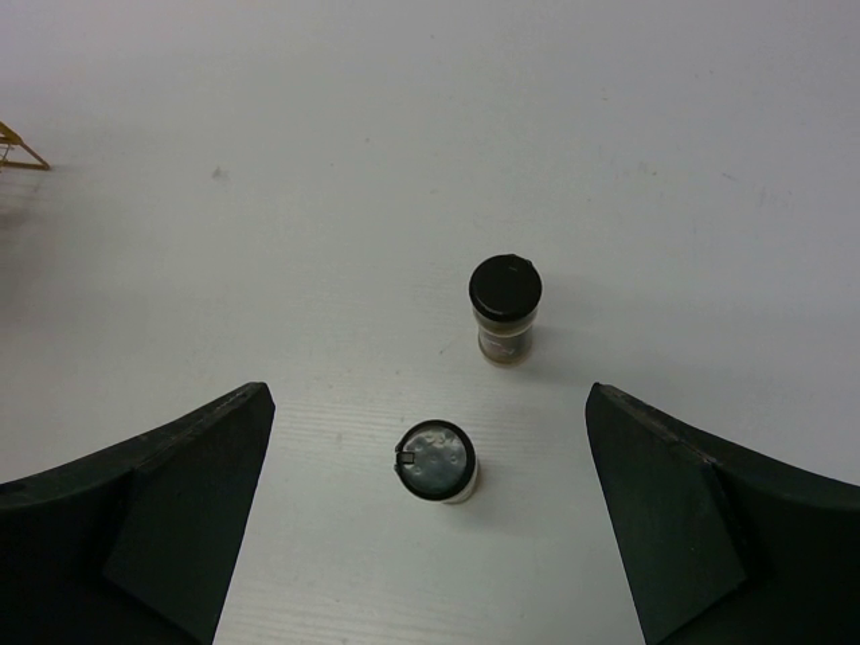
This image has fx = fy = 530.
**Question:** In this image, is the grey-lidded jar @ (438, 461) narrower than 80 millimeters? (yes/no)
**Answer:** Yes

**Question:** Please report the distance between the lens and the black-lidded jar @ (505, 307). A rough figure will do. Reply in plain English.
**Answer:** The depth of the black-lidded jar @ (505, 307) is 291 millimeters.

**Question:** Quick one: depth of the grey-lidded jar @ (438, 461)? A rough figure will do. Reply in plain English.
**Answer:** The distance between the lens and the grey-lidded jar @ (438, 461) is 266 millimeters.

